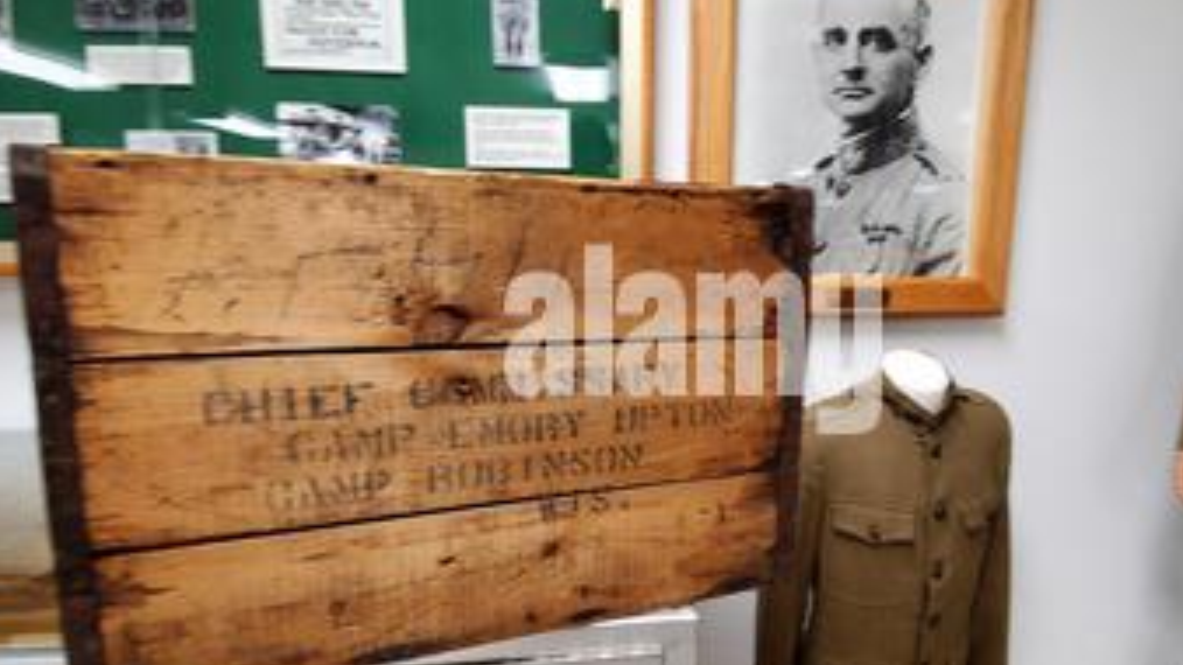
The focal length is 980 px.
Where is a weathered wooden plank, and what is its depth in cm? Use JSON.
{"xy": [386, 411], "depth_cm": 82.1}
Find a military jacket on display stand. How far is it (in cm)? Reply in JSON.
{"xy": [887, 593], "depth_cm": 146.7}
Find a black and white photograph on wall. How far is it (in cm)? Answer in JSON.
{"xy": [866, 106], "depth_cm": 166.7}
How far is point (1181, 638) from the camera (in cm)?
209.6
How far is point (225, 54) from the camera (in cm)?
141.7
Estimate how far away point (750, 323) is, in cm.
92.0
